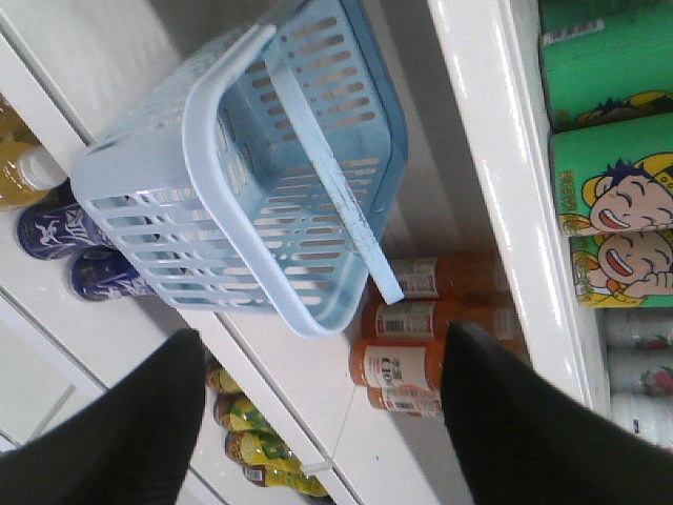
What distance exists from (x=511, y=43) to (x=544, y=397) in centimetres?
19.2

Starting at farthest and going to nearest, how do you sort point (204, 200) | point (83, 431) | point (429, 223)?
1. point (429, 223)
2. point (204, 200)
3. point (83, 431)

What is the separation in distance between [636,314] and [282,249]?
0.44 meters

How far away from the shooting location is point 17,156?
1.567 ft

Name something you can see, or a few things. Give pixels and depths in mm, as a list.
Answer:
- pale blue plastic shopping basket (253, 179): 548 mm

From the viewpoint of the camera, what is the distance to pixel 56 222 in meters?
0.58

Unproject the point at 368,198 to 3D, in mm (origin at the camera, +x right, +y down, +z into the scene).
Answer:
(42, -32, 487)

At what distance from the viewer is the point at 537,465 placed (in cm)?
7.6

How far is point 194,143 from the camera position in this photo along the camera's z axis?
0.916ft

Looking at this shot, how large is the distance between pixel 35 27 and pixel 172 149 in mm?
184

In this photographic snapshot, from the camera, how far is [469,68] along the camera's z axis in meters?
0.24

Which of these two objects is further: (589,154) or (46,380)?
(46,380)

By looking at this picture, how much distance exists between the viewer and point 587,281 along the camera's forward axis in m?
0.36

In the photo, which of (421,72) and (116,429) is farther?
(421,72)

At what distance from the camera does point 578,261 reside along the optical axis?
36.0 centimetres

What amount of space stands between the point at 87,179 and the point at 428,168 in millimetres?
495

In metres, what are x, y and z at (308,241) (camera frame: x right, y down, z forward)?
(-0.013, 0.008, 0.454)

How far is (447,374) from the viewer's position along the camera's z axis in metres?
0.12
